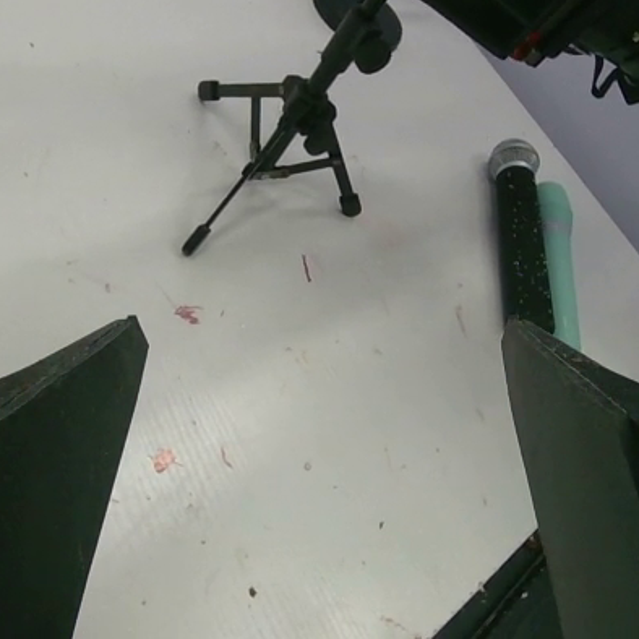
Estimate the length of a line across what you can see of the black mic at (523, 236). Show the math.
True span ≈ 4.1 cm
Endpoints: (498, 239), (541, 235)
Span in pixels = √((541 - 498)² + (239 - 235)²) = 43 px
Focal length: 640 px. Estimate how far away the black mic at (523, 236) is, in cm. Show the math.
Depth = focal length · true span / span in pixels = 640 · 4.1 / 43 = 61.0 cm
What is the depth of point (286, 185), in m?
0.502
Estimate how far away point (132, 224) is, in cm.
40.8
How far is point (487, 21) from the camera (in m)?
0.349
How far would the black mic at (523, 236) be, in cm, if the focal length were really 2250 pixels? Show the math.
Depth = focal length · true span / span in pixels = 2250 · 4.1 / 43 = 214.5 cm
